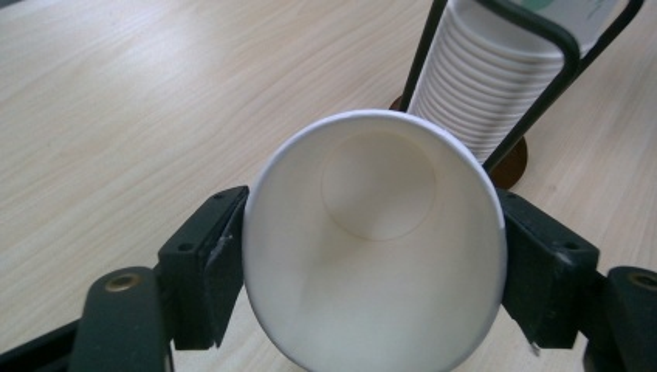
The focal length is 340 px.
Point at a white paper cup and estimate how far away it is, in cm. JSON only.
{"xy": [375, 245], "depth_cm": 11.6}
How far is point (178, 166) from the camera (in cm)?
23.2
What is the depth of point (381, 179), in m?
0.108
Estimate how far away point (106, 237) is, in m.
0.206
